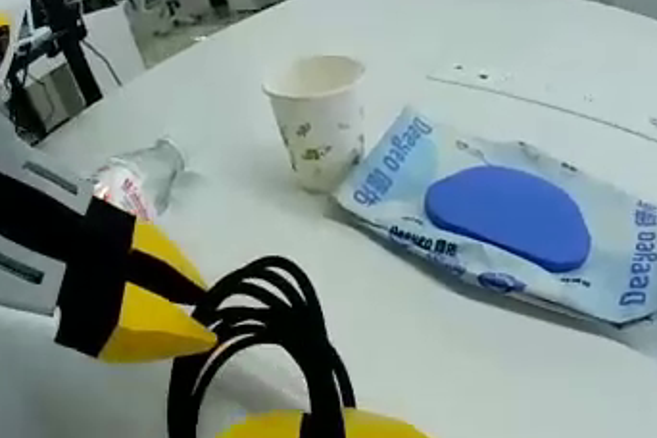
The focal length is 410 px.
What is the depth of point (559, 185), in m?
0.238
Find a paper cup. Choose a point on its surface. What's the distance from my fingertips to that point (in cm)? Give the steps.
Where the fingertips would meet: at (346, 392), depth ≈ 12.8 cm
Paper cup: at (316, 100), depth ≈ 23.2 cm
Forward = object depth - fingertip depth = 23.2 - 12.8 = 10.4 cm
Right of the fingertips ≈ -1.0 cm
Down from the fingertips ≈ -13.0 cm
Total distance = √(forward² + right² + down²) = √(10.4² + (-1.0)² + (-13.0)²) = 16.7 cm
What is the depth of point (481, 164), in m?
0.272
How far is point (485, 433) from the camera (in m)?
0.154
